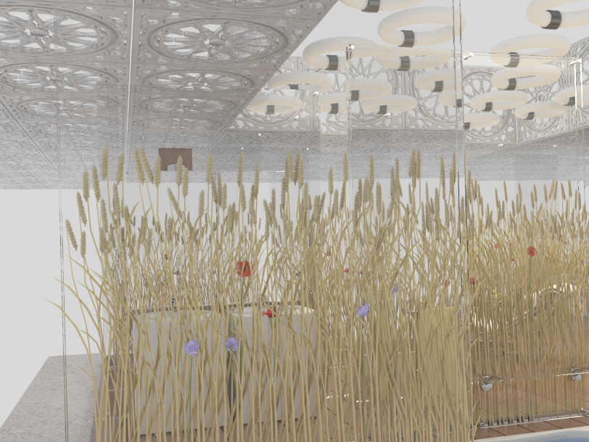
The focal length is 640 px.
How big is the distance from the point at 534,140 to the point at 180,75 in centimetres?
288

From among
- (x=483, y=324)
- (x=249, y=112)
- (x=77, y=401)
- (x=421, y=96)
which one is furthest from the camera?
(x=483, y=324)

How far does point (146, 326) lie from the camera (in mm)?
2616

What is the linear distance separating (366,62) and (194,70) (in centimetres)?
77

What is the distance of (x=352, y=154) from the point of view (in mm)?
2881

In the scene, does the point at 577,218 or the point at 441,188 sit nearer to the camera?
the point at 441,188

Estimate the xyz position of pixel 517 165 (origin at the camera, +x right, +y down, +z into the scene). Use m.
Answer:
(1.57, -0.39, 4.53)

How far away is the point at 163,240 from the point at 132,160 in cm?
35

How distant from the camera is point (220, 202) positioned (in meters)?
2.72

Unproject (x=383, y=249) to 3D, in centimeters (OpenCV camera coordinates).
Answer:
(40, 13, 290)

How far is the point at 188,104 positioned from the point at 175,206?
427mm

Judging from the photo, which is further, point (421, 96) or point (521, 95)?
point (521, 95)

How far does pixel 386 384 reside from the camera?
288 cm

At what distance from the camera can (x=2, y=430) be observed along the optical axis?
5.33 meters

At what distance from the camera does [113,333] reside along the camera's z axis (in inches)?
102

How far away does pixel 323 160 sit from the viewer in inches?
112

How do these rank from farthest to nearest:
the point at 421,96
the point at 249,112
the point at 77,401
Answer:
the point at 421,96, the point at 249,112, the point at 77,401

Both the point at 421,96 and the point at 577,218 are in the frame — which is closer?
the point at 421,96

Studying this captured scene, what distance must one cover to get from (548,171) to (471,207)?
0.67m

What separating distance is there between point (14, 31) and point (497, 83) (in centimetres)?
333

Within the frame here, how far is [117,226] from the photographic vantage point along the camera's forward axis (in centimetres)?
261

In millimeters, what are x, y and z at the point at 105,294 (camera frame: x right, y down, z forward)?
(-758, 294, 2580)

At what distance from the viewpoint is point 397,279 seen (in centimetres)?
291
